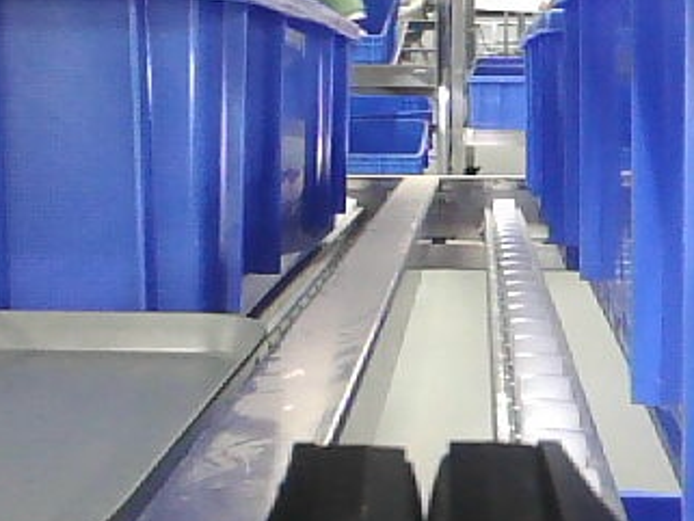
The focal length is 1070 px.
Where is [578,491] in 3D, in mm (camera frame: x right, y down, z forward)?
(22, 22, 102)

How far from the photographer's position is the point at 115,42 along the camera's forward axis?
460 millimetres

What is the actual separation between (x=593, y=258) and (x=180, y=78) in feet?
0.94

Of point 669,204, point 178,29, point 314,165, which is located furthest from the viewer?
point 314,165

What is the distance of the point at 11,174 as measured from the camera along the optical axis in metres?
0.48

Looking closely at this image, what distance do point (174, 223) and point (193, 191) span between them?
1.7 cm

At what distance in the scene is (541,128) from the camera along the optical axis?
991 mm

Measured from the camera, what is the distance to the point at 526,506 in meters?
0.10

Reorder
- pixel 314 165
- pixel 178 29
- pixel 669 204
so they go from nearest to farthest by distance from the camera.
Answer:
pixel 669 204, pixel 178 29, pixel 314 165

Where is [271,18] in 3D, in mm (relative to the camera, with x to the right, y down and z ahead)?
(-37, -118, 525)

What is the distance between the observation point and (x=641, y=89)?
15.52 inches

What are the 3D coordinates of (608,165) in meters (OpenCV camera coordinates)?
(0.136, -0.050, 0.550)

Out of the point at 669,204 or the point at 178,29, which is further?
the point at 178,29

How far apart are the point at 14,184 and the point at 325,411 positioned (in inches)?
7.49

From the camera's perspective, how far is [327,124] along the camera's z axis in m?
0.72

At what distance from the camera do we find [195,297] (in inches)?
18.60

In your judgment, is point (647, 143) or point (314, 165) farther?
point (314, 165)

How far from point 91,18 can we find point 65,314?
0.13m

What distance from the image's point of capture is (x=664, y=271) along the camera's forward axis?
1.063 feet

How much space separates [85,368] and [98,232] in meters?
0.07

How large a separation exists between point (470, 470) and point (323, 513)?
16 millimetres

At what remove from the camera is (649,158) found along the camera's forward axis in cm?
33.2

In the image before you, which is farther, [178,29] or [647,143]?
[178,29]
